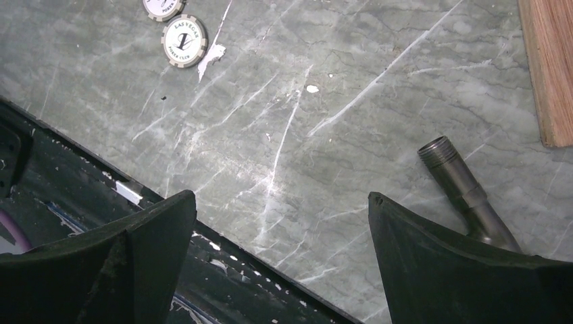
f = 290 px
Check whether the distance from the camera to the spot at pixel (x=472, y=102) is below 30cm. Yes.
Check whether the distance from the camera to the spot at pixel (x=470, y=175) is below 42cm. Yes.
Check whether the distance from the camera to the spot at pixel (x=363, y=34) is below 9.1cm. No.
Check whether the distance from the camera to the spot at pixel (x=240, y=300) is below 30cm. Yes.
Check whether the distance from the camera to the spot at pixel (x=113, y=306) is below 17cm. Yes.
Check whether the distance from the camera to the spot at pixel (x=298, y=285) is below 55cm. Yes.
